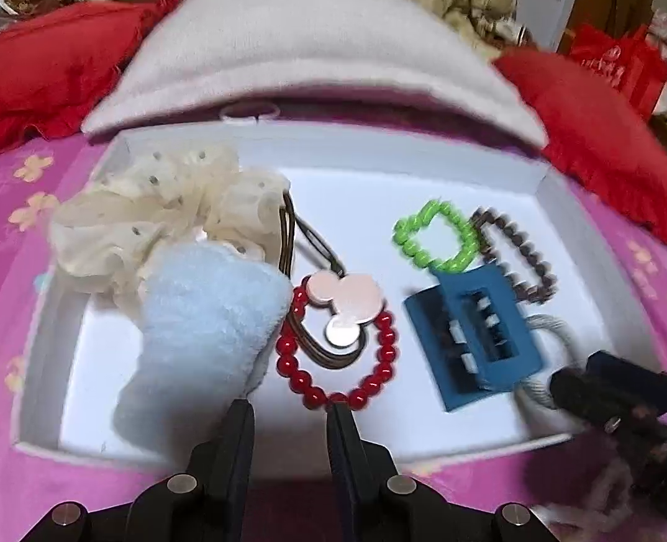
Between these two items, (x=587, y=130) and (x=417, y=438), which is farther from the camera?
(x=587, y=130)

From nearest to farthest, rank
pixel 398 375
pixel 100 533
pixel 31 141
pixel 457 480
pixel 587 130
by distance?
pixel 100 533 < pixel 457 480 < pixel 398 375 < pixel 31 141 < pixel 587 130

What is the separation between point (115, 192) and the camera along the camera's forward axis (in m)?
0.16

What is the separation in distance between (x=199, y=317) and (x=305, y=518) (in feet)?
0.28

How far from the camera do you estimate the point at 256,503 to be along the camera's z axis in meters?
0.12

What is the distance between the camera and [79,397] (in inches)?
5.24

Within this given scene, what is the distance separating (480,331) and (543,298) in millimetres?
88

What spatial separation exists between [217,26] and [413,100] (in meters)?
0.18

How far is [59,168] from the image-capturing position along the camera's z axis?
23.4 cm

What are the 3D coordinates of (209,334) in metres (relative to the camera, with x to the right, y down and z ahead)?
(-0.041, 0.021, 0.122)

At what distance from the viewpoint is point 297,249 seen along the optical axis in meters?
0.21

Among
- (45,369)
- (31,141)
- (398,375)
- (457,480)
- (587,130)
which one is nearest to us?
(45,369)

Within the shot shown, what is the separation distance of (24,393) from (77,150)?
22.7 cm

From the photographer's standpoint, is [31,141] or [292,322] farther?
[31,141]

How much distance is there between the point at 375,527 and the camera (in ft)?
0.20

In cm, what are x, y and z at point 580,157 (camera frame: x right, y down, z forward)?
(28.7, -14.0, 36.3)

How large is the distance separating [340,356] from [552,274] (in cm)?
16.9

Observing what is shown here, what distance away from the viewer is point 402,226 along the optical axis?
23.0cm

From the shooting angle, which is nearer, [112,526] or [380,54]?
[112,526]

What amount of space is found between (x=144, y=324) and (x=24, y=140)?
0.959 feet

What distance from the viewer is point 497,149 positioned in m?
0.35

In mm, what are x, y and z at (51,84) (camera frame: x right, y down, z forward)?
(-248, -187, 252)

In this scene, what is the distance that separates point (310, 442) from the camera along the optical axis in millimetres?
144
